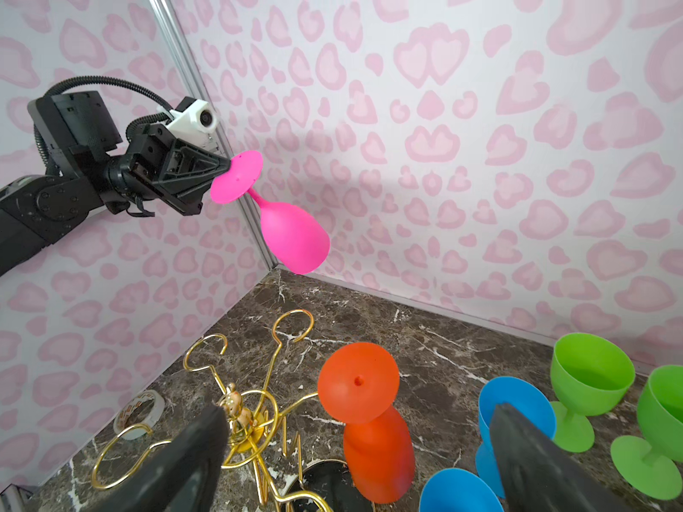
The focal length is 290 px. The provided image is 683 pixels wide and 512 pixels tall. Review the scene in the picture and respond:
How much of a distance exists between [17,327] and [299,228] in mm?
628

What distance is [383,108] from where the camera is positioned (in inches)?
21.04

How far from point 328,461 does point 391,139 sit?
1.827ft

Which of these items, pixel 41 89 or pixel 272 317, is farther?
pixel 272 317

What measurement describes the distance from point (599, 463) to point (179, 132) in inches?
29.33

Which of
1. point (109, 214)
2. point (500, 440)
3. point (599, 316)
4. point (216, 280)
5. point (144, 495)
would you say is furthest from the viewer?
point (216, 280)

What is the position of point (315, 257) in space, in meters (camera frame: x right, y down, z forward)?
(-0.037, 0.002, 0.432)

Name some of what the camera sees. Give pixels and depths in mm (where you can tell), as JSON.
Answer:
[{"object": "gold wire wine glass rack", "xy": [250, 426]}, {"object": "red wine glass", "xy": [375, 447]}, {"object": "tape roll", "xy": [139, 414], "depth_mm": 668}]

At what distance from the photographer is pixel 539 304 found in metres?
0.561

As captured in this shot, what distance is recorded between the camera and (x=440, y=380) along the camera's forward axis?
55.6 centimetres

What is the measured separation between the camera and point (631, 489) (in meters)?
0.370

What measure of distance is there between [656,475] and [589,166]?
416mm

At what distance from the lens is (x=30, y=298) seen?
601 mm

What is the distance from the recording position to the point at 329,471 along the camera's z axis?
1.547 ft

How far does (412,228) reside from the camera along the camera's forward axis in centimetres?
64.0

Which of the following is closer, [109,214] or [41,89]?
[41,89]

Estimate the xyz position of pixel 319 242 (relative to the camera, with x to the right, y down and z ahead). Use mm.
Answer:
(-31, -19, 429)

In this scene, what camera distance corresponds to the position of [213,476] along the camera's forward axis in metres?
0.088
